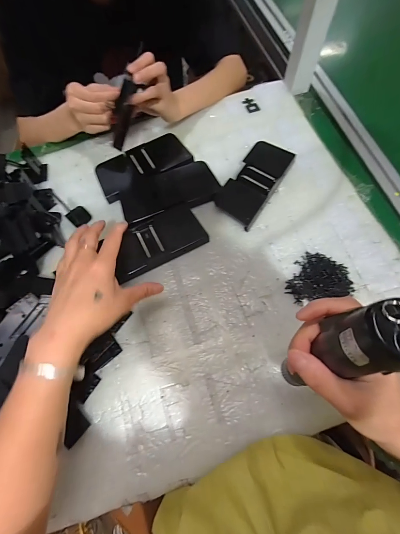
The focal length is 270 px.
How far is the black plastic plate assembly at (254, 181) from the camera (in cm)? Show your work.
Edges: (277, 146), (230, 216)
True span ~ 14.0 cm
Span in pixels = sqrt((277 - 230)**2 + (216 - 146)**2) = 84 px
Depth = focal length * true span / span in pixels = 270 * 14.0 / 84 = 45.0 cm
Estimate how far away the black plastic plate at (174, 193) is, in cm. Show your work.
Edges: (121, 205), (217, 180)
True span ~ 16.4 cm
Span in pixels = sqrt((217 - 121)**2 + (205 - 180)**2) = 99 px
Depth = focal length * true span / span in pixels = 270 * 16.4 / 99 = 44.7 cm
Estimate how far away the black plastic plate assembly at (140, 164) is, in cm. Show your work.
Edges: (100, 187), (182, 144)
True span ~ 16.1 cm
Span in pixels = sqrt((182 - 100)**2 + (187 - 144)**2) = 93 px
Depth = focal length * true span / span in pixels = 270 * 16.1 / 93 = 46.7 cm
